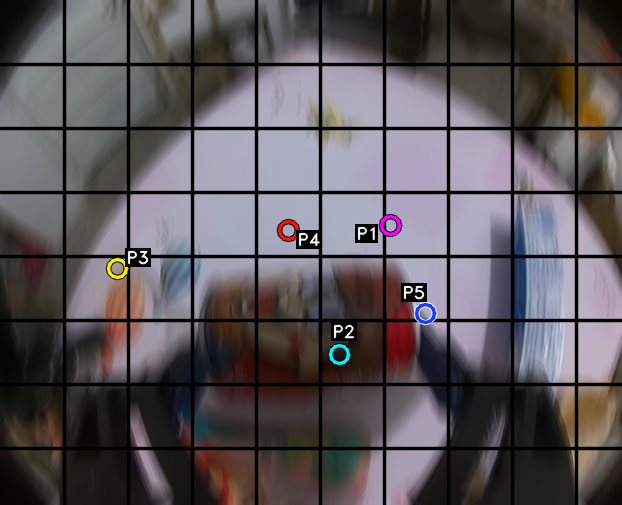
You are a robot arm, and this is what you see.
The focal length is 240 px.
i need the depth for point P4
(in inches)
roughly 7.3 inches
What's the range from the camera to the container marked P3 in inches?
roughly 7.0 inches
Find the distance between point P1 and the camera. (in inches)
roughly 7.2 inches
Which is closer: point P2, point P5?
point P2
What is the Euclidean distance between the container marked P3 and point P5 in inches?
roughly 11.1 inches
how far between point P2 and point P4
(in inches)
roughly 4.7 inches
